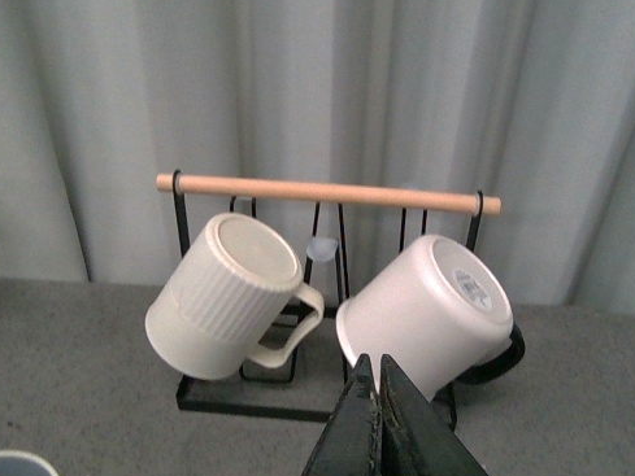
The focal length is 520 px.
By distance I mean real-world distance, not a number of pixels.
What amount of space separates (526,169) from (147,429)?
425mm

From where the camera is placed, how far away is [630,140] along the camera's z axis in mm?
522

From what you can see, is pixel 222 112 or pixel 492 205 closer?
pixel 492 205

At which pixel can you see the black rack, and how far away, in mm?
(294, 396), 434 mm

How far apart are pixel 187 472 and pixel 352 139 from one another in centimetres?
32.1

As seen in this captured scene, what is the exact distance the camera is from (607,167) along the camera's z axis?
1.561 ft

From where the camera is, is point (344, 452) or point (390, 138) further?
point (390, 138)

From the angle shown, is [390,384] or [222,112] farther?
[222,112]

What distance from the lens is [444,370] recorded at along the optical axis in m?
0.337

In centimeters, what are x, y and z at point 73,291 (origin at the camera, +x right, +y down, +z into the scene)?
(-26.4, 5.8, 55.8)

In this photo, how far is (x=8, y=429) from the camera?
400 millimetres

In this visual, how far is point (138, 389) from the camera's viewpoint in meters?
0.439

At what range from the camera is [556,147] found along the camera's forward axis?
0.489 m

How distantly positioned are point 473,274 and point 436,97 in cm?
19.3

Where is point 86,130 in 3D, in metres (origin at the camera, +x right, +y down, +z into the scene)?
(-0.223, -0.104, 0.501)

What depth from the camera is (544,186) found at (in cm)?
51.2

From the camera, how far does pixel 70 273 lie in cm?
57.0

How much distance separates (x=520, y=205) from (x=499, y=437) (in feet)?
0.799
